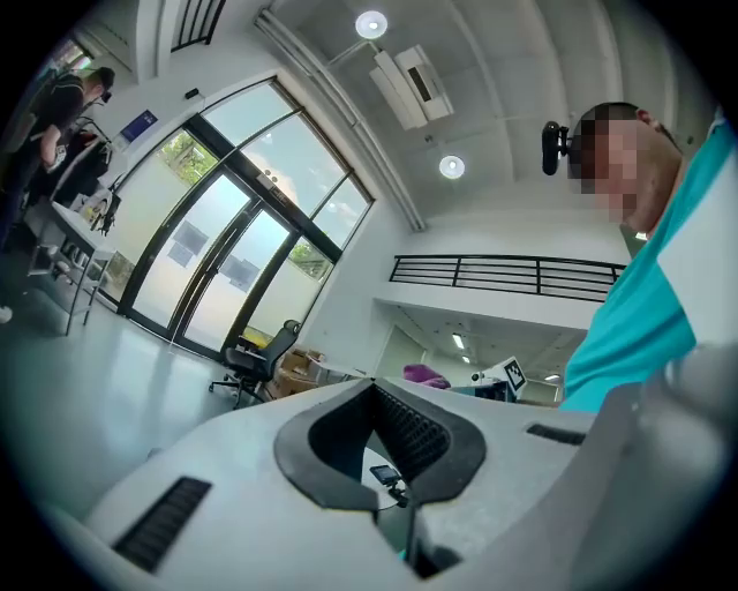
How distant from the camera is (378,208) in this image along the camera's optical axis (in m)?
3.954

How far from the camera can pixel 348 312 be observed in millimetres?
3581

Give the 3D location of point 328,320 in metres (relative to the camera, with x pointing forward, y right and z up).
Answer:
(3.227, -0.846, -0.524)

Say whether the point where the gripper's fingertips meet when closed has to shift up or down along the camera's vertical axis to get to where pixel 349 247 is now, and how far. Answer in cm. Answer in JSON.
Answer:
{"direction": "up", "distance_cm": 100.2}

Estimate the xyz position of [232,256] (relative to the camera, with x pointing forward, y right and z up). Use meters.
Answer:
(2.137, -2.067, 0.530)

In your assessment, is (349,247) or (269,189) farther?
(349,247)

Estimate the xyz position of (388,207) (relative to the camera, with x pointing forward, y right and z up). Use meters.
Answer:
(4.209, 0.395, 2.203)

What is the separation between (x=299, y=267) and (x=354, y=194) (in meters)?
2.218

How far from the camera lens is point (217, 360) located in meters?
2.000

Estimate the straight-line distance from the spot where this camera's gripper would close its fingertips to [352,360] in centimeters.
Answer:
399.5

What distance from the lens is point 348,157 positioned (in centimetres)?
329.7

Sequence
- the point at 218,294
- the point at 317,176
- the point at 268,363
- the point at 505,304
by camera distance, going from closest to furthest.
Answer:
the point at 268,363 < the point at 218,294 < the point at 505,304 < the point at 317,176

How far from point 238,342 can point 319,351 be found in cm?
147.2

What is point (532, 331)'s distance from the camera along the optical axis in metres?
2.867

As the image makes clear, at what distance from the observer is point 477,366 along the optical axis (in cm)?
554.8

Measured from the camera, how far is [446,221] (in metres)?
4.351

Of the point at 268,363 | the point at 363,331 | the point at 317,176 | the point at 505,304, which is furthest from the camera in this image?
the point at 363,331

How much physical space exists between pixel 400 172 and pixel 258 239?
390.7 cm

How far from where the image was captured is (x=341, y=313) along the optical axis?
3.446 m

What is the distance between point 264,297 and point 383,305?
2.747 meters

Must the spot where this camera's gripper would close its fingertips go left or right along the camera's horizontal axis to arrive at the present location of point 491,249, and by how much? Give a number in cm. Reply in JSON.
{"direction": "right", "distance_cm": 253.3}

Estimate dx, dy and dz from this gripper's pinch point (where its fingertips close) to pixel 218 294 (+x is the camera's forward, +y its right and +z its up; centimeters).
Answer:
(193.6, -224.4, 2.2)

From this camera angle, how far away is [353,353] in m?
3.799

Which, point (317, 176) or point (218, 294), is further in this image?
point (317, 176)

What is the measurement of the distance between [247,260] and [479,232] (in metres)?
4.728

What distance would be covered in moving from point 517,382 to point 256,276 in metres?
3.070

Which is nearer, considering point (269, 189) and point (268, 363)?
point (268, 363)
